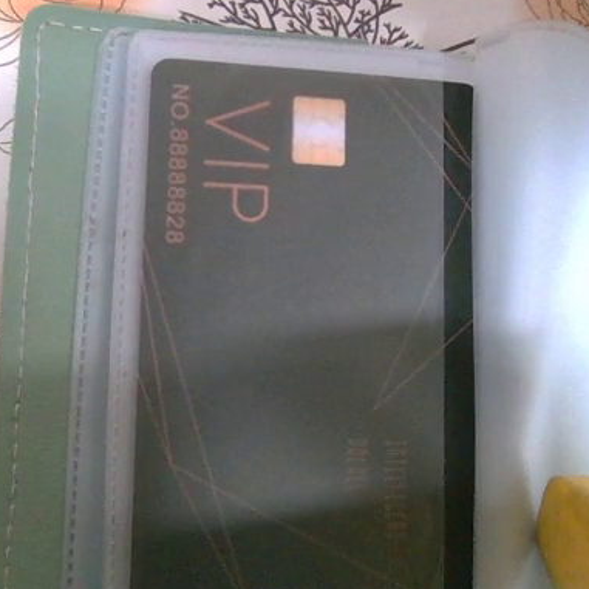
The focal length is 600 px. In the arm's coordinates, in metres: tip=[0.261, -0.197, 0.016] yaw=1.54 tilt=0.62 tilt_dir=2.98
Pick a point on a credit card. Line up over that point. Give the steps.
Credit card: pixel (303, 381)
Where the gripper would land: (242, 507)
Offset right in the image ≈ 0.008 m
Offset up in the image ≈ 0.019 m
Image right, in the arm's axes = (cos(yaw), sin(yaw)) = (cos(1.54), sin(1.54)) = (0.031, 1.000)
Image up, in the arm's axes = (-sin(yaw), cos(yaw)) = (-1.000, 0.031)
Move = offset right × image right + offset up × image up = 0.008 × (0.031, 1.000) + 0.019 × (-1.000, 0.031) = (-0.019, 0.009) m
Target = tip + move = (0.261, -0.197) + (-0.019, 0.009) = (0.242, -0.188) m
Length of the move = √((-0.019)² + 0.009²) = 0.021 m
Lined up to begin with (within 0.02 m)? 0.021 ≥ 0.02, so no
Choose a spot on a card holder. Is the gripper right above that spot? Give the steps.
Card holder: pixel (48, 303)
Where the gripper would land: (242, 507)
Offset right in the image ≈ -0.029 m
Offset up in the image ≈ 0.032 m
Image right, in the arm's axes = (cos(yaw), sin(yaw)) = (cos(1.54), sin(1.54)) = (0.031, 1.000)
Image up, in the arm's axes = (-sin(yaw), cos(yaw)) = (-1.000, 0.031)
Move = offset right × image right + offset up × image up = -0.029 × (0.031, 1.000) + 0.032 × (-1.000, 0.031) = (-0.033, -0.028) m
Target = tip + move = (0.261, -0.197) + (-0.033, -0.028) = (0.228, -0.225) m
Length of the move = √((-0.033)² + (-0.028)²) = 0.043 m
Lined up (within 0.02 m)? 0.043 ≥ 0.02, so no
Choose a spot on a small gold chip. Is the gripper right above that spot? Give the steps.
Small gold chip: pixel (317, 129)
Where the gripper would land: (242, 507)
Offset right in the image ≈ 0.012 m
Offset up in the image ≈ 0.058 m
Image right, in the arm's axes = (cos(yaw), sin(yaw)) = (cos(1.54), sin(1.54)) = (0.031, 1.000)
Image up, in the arm's axes = (-sin(yaw), cos(yaw)) = (-1.000, 0.031)
Move = offset right × image right + offset up × image up = 0.012 × (0.031, 1.000) + 0.058 × (-1.000, 0.031) = (-0.058, 0.014) m
Target = tip + move = (0.261, -0.197) + (-0.058, 0.014) = (0.203, -0.183) m
Length of the move = √((-0.058)² + 0.014²) = 0.060 m
Lined up (within 0.02 m)? 0.060 ≥ 0.02, so no
